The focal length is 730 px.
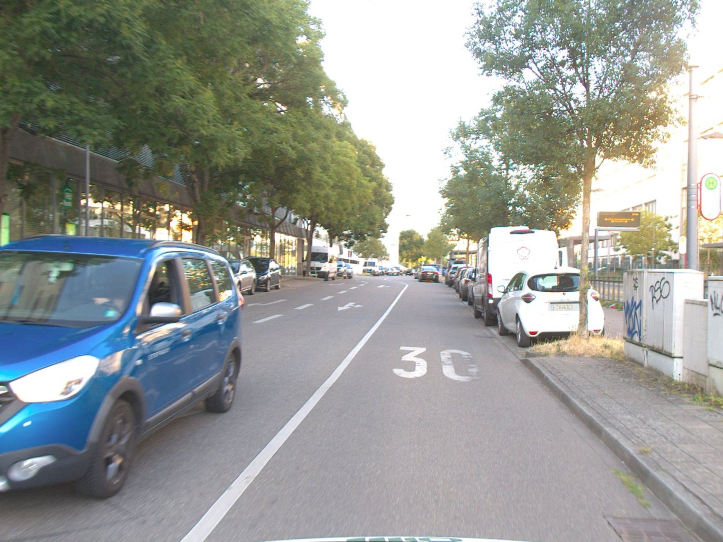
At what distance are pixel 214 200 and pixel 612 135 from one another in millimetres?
16872

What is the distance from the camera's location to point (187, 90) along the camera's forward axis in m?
12.1

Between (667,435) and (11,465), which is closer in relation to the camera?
(11,465)

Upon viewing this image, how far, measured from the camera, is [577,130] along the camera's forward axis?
1253cm

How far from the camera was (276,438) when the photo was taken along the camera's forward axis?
22.3ft

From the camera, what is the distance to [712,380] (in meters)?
8.66

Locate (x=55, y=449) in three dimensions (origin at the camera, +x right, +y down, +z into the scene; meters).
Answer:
(-1.74, 0.97, 4.17)

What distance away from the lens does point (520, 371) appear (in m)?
11.9

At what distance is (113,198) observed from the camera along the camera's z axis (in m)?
29.8

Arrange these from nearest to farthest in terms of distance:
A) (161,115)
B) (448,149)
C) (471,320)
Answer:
(161,115)
(471,320)
(448,149)

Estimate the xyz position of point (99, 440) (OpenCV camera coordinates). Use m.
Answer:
(-1.59, 0.98, 4.43)

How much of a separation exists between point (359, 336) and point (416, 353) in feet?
9.99

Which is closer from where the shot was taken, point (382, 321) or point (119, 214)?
point (382, 321)

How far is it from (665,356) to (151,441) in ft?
24.3

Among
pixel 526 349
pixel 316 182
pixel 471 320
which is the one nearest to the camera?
pixel 526 349

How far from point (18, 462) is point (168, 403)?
1.57 m

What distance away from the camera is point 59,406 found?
4.35 metres

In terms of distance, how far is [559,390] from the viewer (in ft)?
31.3

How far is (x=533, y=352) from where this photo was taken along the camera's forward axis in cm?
1327

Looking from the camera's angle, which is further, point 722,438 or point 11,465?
point 722,438

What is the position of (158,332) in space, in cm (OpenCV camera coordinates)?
(-148, 43, 534)

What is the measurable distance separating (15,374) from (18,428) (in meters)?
0.31

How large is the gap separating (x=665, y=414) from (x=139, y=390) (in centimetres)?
556
